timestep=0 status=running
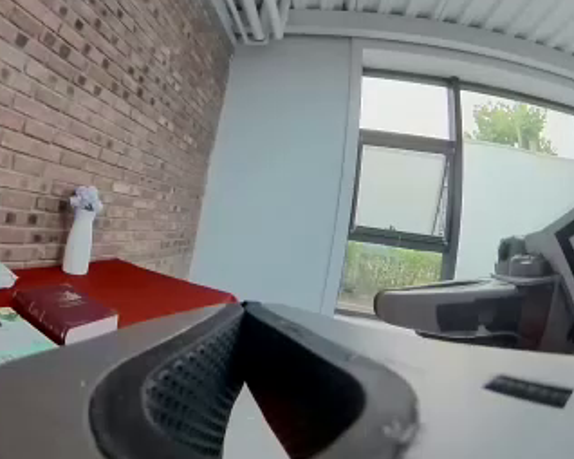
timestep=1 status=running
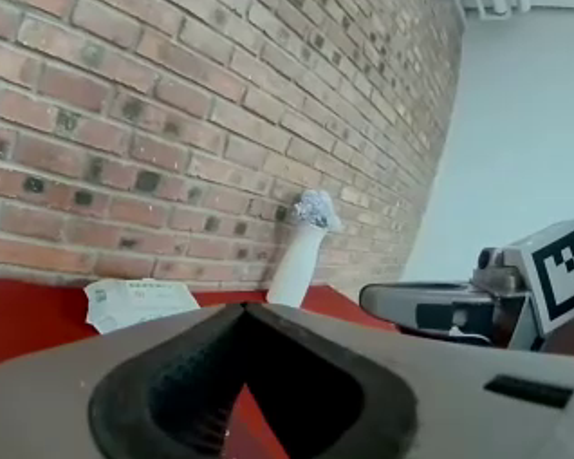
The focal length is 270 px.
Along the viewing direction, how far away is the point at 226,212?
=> About 0.61 m.
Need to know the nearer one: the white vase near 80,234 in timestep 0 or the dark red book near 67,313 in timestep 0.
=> The dark red book.
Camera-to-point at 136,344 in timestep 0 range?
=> It's roughly 0.07 m from the lens.
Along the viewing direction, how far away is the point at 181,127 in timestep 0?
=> Somewhere near 1.51 m.
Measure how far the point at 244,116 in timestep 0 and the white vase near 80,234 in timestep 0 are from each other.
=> I get 1.64 m.
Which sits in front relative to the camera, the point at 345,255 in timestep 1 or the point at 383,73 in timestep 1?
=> Closer: the point at 383,73 in timestep 1
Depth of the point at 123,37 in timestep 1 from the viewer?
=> Roughly 0.31 m.
